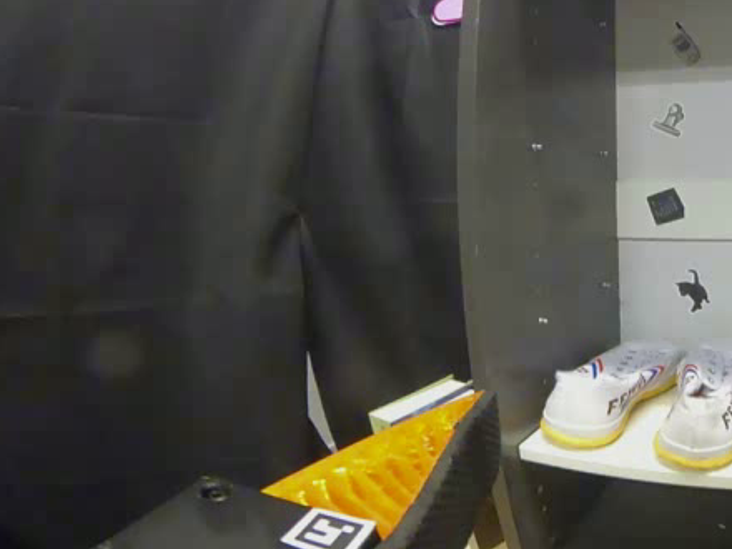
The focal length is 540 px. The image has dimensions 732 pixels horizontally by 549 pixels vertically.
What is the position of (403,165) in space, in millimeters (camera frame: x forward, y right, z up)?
(1012, 66, 230)

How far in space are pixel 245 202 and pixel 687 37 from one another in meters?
0.852

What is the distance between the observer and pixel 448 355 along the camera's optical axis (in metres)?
0.989

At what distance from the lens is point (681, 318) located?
53.8cm

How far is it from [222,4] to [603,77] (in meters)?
0.851

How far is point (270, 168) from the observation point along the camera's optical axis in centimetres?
108.2

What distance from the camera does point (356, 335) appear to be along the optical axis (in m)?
1.086

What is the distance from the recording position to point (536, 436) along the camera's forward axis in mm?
453

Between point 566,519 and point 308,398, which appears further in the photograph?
point 308,398

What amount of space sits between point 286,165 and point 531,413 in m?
0.810

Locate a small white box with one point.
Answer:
(420,400)

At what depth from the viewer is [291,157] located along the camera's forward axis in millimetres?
1106

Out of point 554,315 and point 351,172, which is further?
point 351,172

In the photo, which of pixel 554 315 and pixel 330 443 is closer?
pixel 554 315

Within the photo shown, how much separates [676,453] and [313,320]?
2.765 feet

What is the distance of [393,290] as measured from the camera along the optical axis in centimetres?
103.3

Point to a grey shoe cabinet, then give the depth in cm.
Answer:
(541, 232), 44.8 cm

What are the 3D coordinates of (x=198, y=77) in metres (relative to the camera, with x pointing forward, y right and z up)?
(0.990, -0.370, 0.395)

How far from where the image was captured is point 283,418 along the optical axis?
1094 mm
